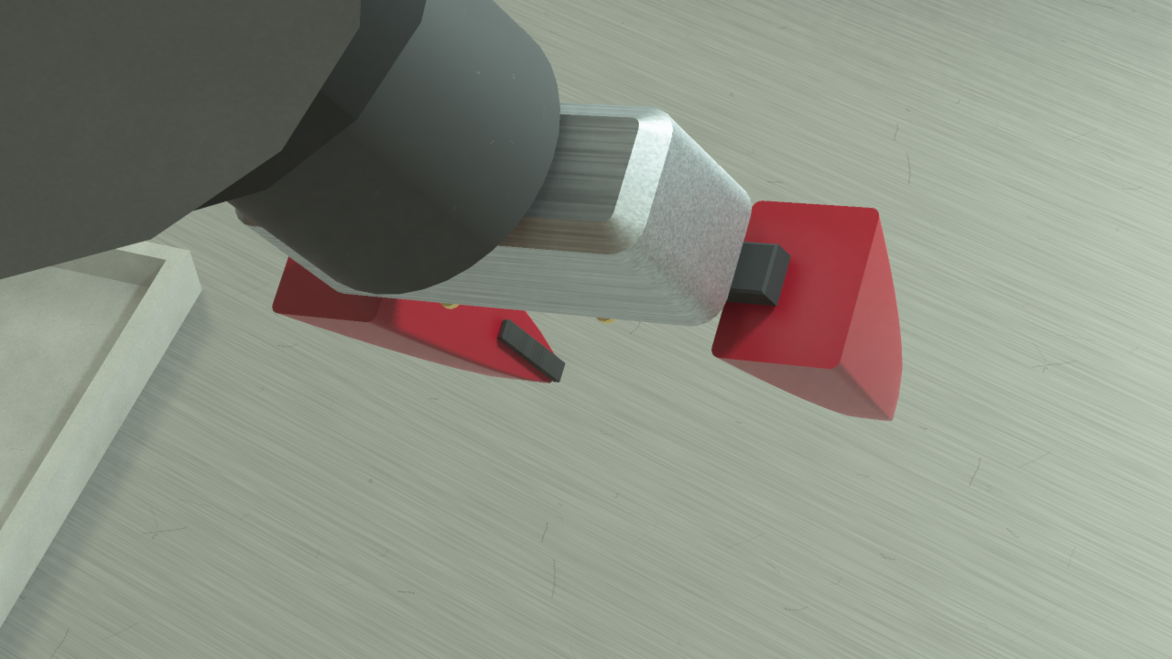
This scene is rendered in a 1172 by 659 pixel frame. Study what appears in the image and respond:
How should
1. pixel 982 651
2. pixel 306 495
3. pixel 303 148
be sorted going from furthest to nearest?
pixel 306 495, pixel 982 651, pixel 303 148

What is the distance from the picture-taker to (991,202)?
0.994 meters

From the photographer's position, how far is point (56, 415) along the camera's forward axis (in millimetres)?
973

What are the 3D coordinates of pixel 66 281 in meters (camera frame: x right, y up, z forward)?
(-0.187, 0.017, 1.015)

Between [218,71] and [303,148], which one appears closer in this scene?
[218,71]

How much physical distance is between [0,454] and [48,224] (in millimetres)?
609

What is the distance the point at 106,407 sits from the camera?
0.958 m

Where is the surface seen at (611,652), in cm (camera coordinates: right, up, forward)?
(0.8, -10.1, 88.5)

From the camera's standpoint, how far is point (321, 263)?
46.1 cm

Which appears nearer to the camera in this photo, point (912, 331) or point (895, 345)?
point (895, 345)

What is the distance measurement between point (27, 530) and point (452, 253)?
19.66 inches

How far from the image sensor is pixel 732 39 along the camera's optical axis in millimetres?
1064

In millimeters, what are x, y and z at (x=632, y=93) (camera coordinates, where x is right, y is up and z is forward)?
(17, 88, 1051)

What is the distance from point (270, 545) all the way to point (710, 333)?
16.7cm

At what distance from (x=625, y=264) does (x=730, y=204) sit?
2.7 centimetres

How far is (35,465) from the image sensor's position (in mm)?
959

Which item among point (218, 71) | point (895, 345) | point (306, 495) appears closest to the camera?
point (218, 71)

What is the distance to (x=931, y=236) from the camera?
0.987 m

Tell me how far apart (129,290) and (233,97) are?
2.153 ft

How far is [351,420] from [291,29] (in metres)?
0.609

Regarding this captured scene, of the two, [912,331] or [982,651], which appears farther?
[912,331]

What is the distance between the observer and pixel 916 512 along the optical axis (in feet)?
2.979

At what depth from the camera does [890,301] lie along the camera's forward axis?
504 mm
